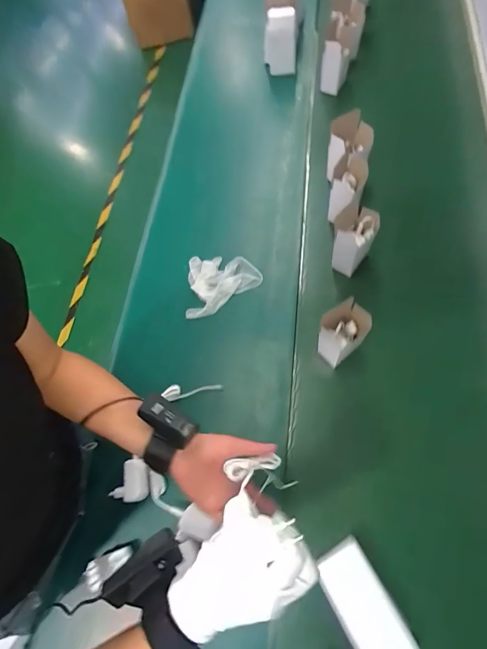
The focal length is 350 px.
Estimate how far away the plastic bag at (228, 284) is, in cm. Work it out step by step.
Endpoints: (188, 280), (263, 280)
True span ~ 15.0 cm
Span in the image = 263 - 188 = 75 px
Distance from the camera = focal length * true span / span in the image = 350 * 15.0 / 75 = 70.0 cm
